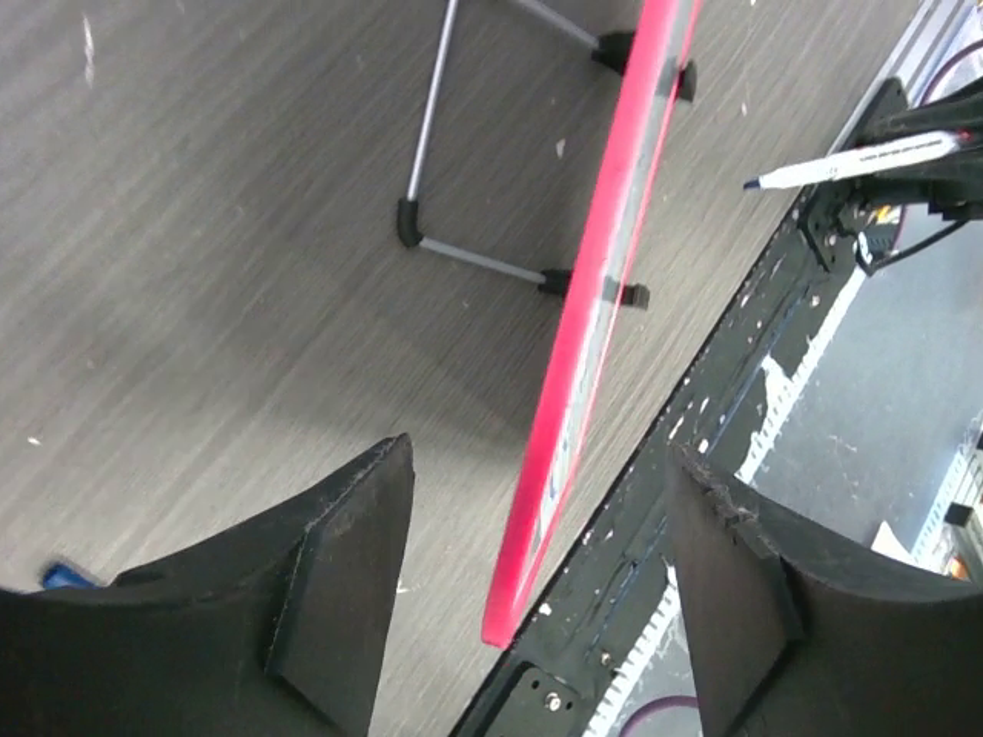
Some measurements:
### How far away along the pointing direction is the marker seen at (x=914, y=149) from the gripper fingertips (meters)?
0.150 meters

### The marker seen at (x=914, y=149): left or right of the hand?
right

